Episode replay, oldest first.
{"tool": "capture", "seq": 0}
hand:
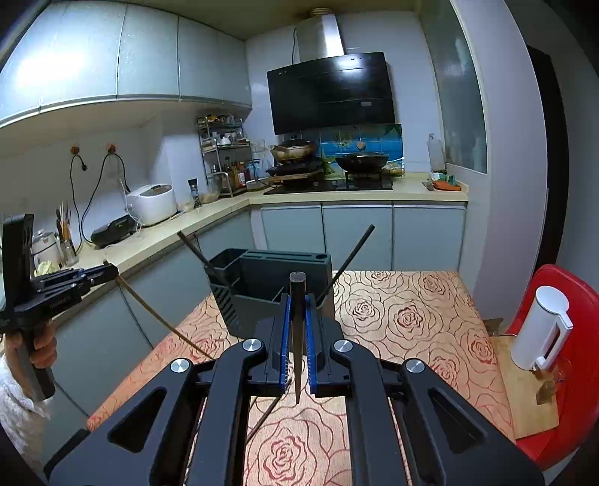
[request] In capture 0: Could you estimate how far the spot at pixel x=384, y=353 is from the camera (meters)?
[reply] 0.34 m
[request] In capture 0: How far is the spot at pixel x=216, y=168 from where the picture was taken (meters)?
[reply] 1.47 m
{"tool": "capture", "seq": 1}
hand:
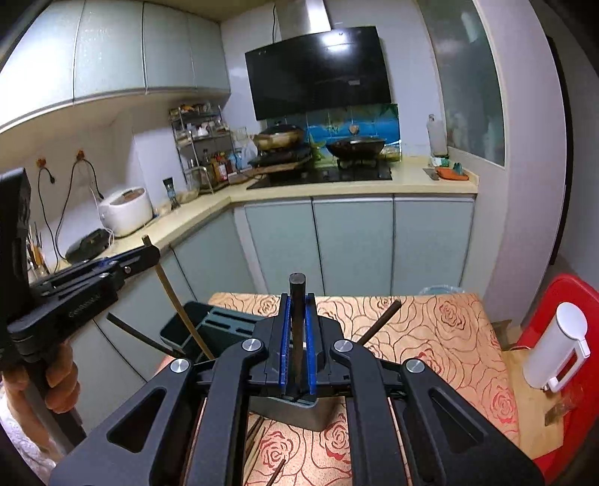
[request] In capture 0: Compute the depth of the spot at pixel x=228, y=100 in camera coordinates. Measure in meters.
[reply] 1.35 m
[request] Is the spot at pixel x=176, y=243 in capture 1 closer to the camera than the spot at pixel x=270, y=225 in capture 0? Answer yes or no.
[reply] yes
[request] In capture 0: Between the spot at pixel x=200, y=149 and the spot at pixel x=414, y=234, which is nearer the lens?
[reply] the spot at pixel x=414, y=234
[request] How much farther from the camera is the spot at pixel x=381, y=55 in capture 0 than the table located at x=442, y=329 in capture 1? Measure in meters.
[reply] 0.68 m
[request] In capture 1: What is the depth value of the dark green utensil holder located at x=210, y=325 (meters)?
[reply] 0.25 m
